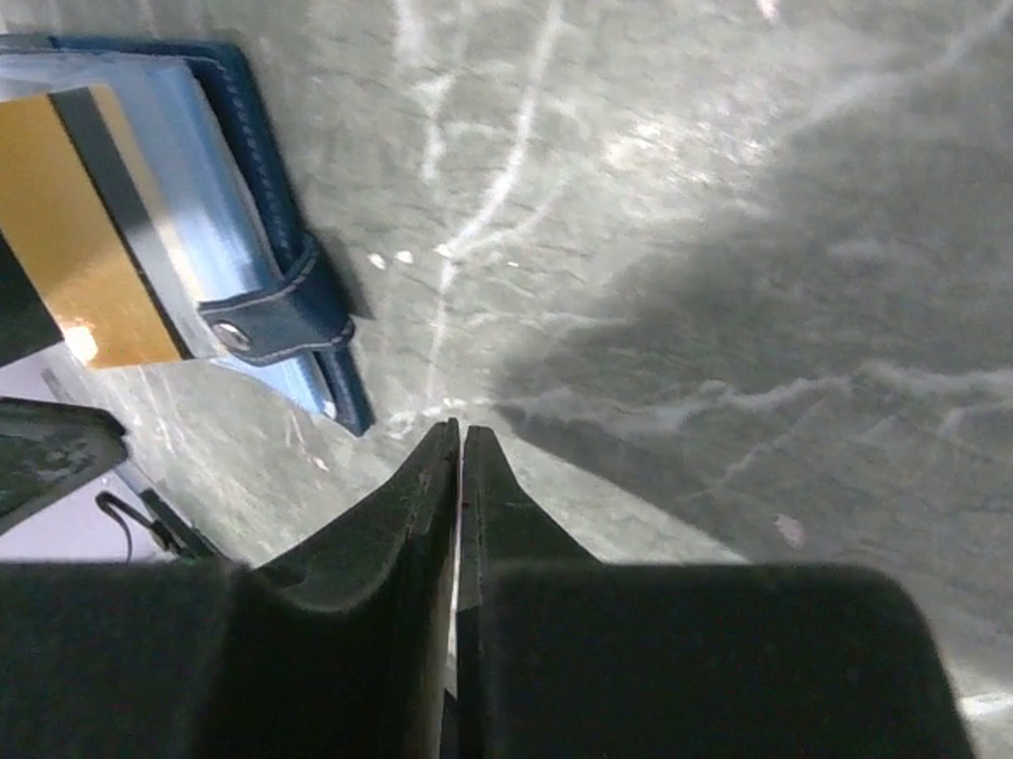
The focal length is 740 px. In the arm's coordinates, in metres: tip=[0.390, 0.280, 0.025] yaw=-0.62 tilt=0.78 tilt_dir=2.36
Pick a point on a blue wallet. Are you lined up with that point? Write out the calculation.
Blue wallet: at (286, 322)
Going straight down, the gripper lands at: (495, 411)
Gap right in the image ≈ -0.054 m
Gap up in the image ≈ 0.001 m
Image right, in the arm's axes = (cos(yaw), sin(yaw)) = (cos(-0.62), sin(-0.62)) = (0.814, -0.581)
Image up, in the arm's axes = (-sin(yaw), cos(yaw)) = (0.581, 0.814)
Move = gap right * image right + gap up * image up = -0.054 * (0.814, -0.581) + 0.001 * (0.581, 0.814) = (-0.043, 0.032) m
New position = tip + move = (0.390, 0.280) + (-0.043, 0.032) = (0.347, 0.312) m
Distance to move = sqrt((-0.043)^2 + 0.032^2) = 0.054 m
Lined up (within 0.02 m)? 0.054 >= 0.02, so no
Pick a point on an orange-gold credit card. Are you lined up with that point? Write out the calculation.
Orange-gold credit card: at (9, 139)
Going straight down, the gripper lands at: (495, 411)
Gap right in the image ≈ -0.141 m
Gap up in the image ≈ 0.025 m
Image right, in the arm's axes = (cos(yaw), sin(yaw)) = (cos(-0.62), sin(-0.62)) = (0.814, -0.581)
Image up, in the arm's axes = (-sin(yaw), cos(yaw)) = (0.581, 0.814)
Move = gap right * image right + gap up * image up = -0.141 * (0.814, -0.581) + 0.025 * (0.581, 0.814) = (-0.100, 0.102) m
New position = tip + move = (0.390, 0.280) + (-0.100, 0.102) = (0.290, 0.382) m
Distance to move = sqrt((-0.100)^2 + 0.102^2) = 0.143 m
Lined up (within 0.02 m)? 0.143 >= 0.02, so no
